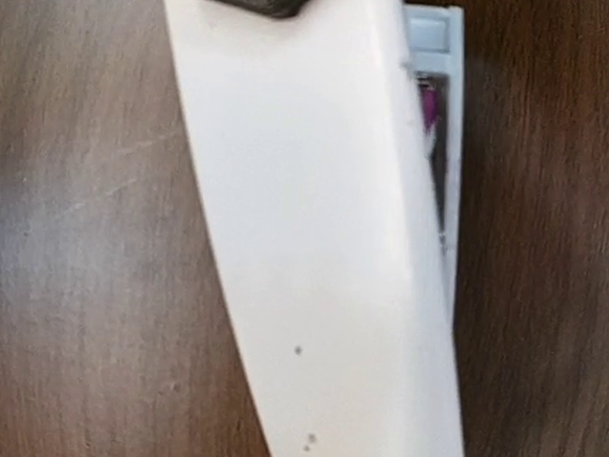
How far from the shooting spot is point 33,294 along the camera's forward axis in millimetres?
100

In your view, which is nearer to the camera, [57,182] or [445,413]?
[445,413]

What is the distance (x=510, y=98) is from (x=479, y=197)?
0.02 m

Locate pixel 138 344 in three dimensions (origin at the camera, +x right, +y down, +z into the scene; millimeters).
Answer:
(-37, 25, 100)

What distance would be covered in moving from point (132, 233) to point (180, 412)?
41 mm

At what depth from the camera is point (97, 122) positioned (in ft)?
0.32

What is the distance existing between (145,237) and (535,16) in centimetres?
9.6

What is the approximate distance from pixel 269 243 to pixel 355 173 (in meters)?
0.01

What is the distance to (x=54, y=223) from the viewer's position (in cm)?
9.8

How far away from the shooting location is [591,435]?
0.317ft

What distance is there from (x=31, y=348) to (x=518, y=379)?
0.11 m

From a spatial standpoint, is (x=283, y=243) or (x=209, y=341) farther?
(x=209, y=341)

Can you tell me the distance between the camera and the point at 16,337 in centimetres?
10.1

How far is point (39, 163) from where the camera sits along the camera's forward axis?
9.8 cm

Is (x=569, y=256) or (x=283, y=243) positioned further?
(x=569, y=256)

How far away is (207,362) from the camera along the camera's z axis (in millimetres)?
99

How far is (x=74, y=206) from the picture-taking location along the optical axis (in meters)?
0.10

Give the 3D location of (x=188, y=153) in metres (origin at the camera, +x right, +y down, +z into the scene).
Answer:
(-0.024, -0.015, 0.096)

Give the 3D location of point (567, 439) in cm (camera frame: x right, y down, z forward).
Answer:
(6.3, 5.2, 9.7)

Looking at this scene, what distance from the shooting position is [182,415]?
10.1cm
